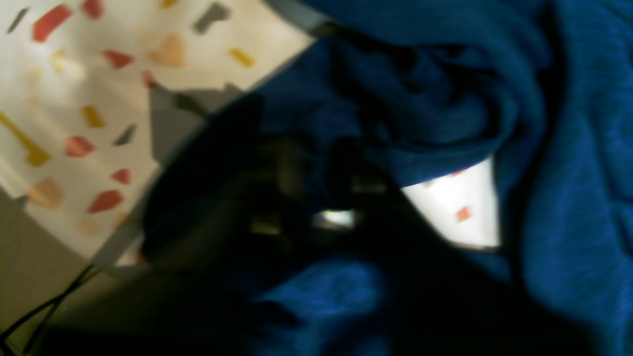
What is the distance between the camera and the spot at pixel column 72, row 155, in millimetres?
105 mm

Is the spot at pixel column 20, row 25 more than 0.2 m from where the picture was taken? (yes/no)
no

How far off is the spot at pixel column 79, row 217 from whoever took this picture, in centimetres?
10.7 cm

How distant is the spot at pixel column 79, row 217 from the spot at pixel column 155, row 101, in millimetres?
56 mm

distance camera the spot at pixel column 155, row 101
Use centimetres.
10.2 cm

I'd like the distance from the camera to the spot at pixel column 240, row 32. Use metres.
0.098 m

